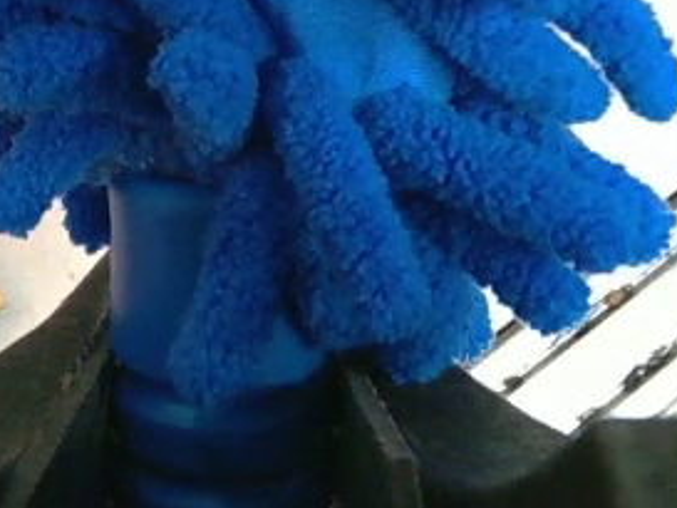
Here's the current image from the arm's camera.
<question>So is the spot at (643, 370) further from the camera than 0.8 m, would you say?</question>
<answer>No.</answer>
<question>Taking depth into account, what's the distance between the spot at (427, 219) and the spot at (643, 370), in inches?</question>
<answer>14 in.</answer>
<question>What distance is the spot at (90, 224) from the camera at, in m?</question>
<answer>0.11 m.</answer>
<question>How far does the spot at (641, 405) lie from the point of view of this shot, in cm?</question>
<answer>43 cm.</answer>
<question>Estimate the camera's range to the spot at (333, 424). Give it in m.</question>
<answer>0.11 m.</answer>
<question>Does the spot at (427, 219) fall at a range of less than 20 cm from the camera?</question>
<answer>Yes.</answer>
